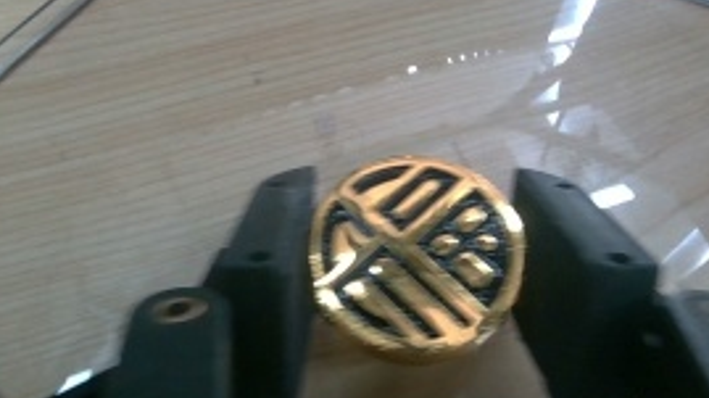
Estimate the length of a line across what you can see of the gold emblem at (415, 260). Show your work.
Physical size ≈ 3.2 cm
Edge pixels: (403, 360), (428, 159)
Apparent size = √((428 − 403)² + (360 − 159)²) = 203 px
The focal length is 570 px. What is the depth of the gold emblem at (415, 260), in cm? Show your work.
Depth = focal length × physical size ÷ apparent size = 570 × 3.2 ÷ 203 = 9.0 cm
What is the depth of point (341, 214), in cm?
9.0
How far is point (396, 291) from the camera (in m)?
0.083
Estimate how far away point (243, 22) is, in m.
0.158
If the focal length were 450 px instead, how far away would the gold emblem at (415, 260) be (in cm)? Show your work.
Depth = focal length × physical size ÷ apparent size = 450 × 3.2 ÷ 203 = 7.1 cm
